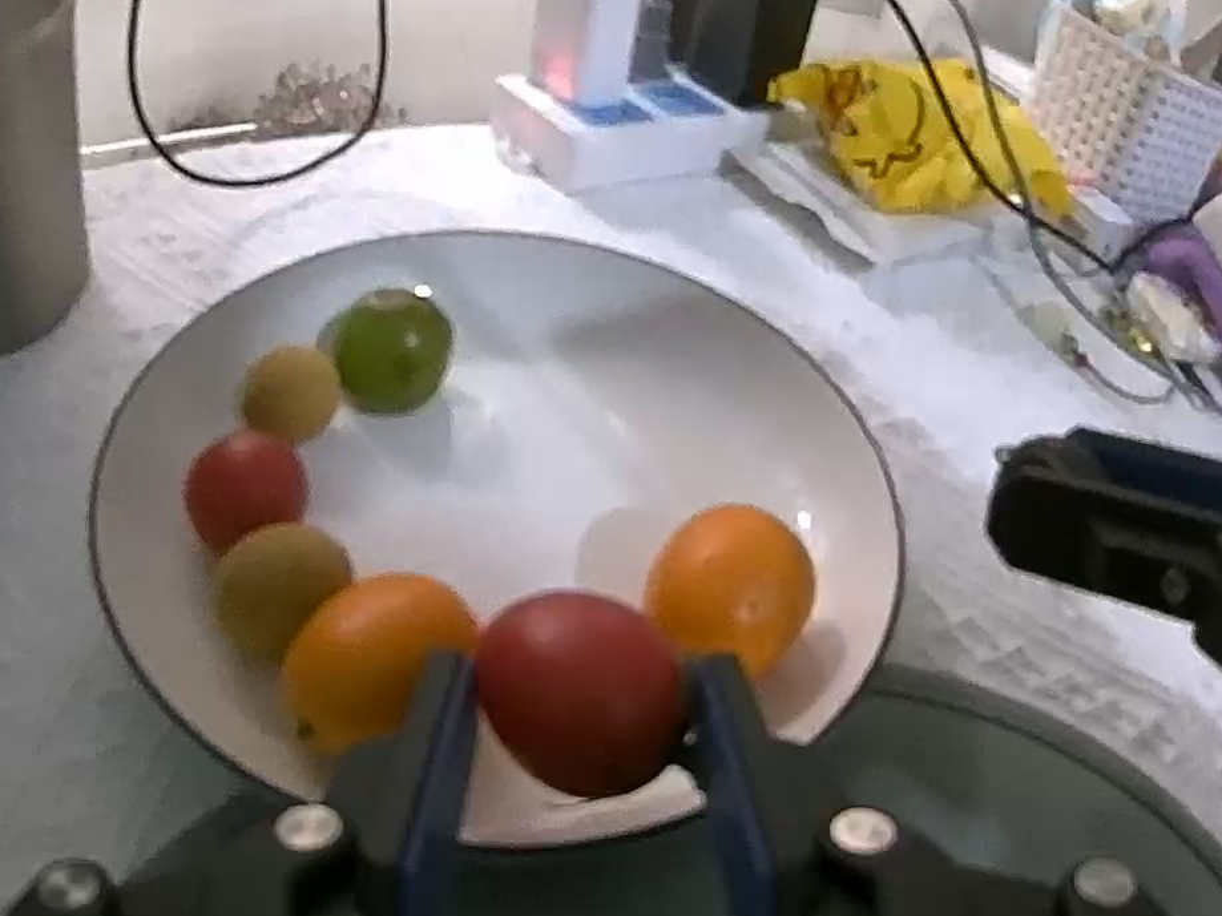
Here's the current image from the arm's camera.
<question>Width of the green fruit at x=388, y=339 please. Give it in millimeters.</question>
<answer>30mm</answer>
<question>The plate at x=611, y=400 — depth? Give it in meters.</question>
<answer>0.225m</answer>
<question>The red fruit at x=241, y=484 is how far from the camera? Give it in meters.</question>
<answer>0.156m</answer>
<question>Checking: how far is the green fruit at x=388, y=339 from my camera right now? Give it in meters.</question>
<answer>0.195m</answer>
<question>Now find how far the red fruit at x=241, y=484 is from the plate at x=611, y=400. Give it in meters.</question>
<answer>0.106m</answer>
